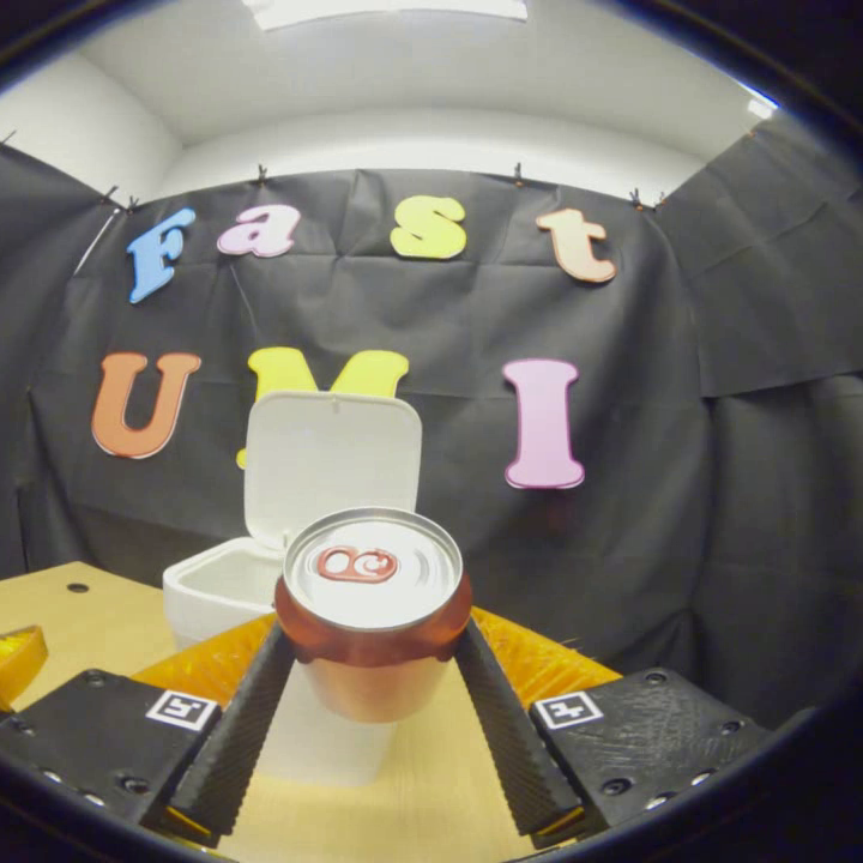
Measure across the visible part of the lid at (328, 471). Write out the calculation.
Real size: about 18.7 cm
Edge pixels: (245, 468), (418, 475)
Apparent size = sqrt((418 - 245)^2 + (475 - 468)^2) = 173 px
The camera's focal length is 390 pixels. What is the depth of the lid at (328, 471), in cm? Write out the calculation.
Depth = focal length * real size / apparent size = 390 * 18.7 / 173 = 42.2 cm
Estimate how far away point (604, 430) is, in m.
0.705
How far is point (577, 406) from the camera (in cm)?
71.0
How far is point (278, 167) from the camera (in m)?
0.901
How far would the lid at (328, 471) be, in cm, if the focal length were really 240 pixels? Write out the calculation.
Depth = focal length * real size / apparent size = 240 * 18.7 / 173 = 25.9 cm
